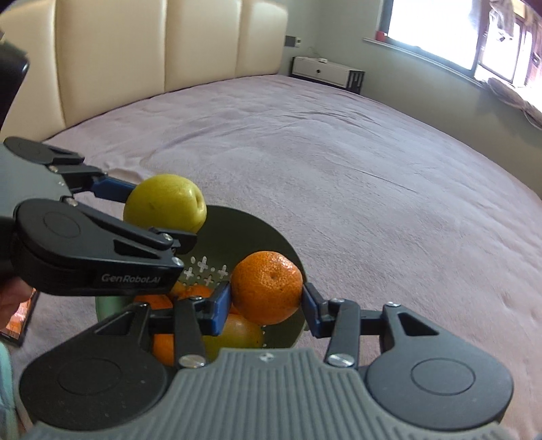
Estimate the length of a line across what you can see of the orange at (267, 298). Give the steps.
Actual size ~ 4.2 cm
Opposite edges: (264, 251), (269, 324)
Size in pixels = sqrt((269 - 264)**2 + (324 - 251)**2) = 73 px
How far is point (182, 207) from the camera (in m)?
0.180
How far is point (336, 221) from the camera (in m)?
0.421
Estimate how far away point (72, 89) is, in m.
0.587
